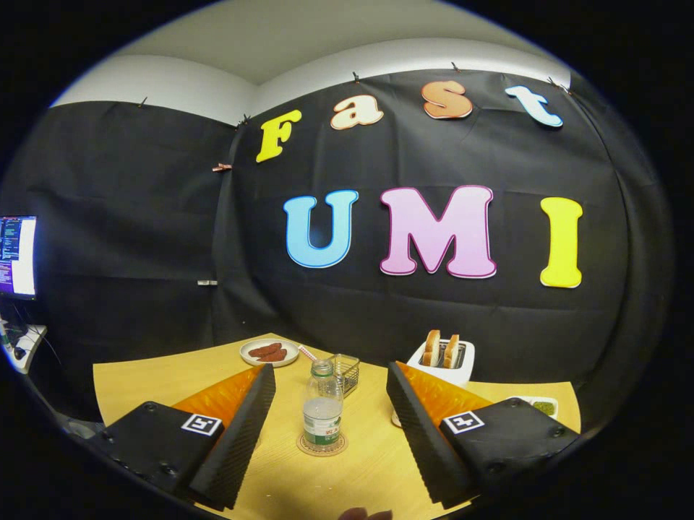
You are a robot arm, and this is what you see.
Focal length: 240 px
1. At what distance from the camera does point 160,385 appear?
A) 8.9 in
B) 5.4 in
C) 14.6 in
C
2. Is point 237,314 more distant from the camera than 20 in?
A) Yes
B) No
A
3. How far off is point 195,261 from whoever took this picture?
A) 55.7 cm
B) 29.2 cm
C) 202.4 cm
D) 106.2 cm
D
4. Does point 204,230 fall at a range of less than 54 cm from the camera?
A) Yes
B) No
B
